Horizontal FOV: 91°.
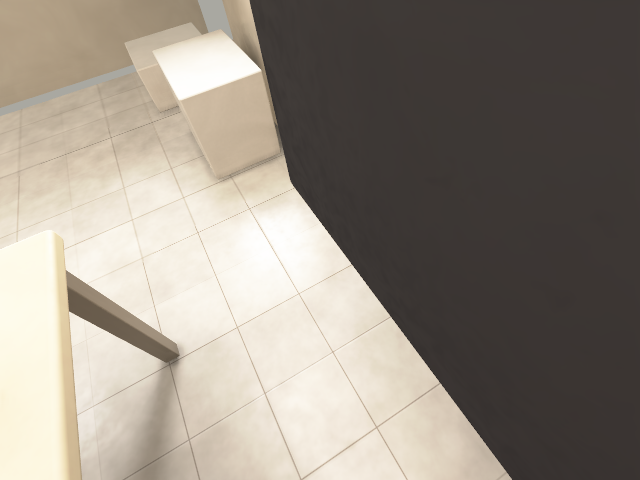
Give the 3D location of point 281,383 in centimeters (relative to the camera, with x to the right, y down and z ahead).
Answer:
(-14.8, 55.0, 121.0)

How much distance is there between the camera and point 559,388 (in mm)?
259

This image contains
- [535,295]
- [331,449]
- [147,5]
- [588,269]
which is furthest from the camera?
[147,5]

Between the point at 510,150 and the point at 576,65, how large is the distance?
57mm

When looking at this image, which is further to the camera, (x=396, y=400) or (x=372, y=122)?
(x=396, y=400)

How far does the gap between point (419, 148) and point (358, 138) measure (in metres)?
0.108

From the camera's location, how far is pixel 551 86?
0.162 meters

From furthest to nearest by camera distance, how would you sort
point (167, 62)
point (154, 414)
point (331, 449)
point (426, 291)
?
point (167, 62)
point (154, 414)
point (331, 449)
point (426, 291)

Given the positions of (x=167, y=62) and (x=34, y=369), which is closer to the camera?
(x=34, y=369)

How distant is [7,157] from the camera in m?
2.228

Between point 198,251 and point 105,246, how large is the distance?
1.733 feet

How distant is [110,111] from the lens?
246.1 centimetres

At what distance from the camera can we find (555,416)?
0.921 feet

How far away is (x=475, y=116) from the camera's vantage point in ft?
0.693

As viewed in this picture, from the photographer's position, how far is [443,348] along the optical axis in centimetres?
42.7

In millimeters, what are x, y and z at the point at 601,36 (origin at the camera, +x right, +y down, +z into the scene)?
(121, -87, 135)

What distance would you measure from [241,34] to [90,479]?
2281 millimetres

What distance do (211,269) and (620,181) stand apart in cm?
154.9

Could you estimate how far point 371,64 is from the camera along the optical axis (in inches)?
11.21

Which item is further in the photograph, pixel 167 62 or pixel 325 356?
pixel 167 62

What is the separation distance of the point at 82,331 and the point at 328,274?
1.127 metres

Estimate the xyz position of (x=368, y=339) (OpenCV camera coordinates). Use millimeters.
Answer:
(196, 402, 1277)

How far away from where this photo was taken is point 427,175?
0.286 m
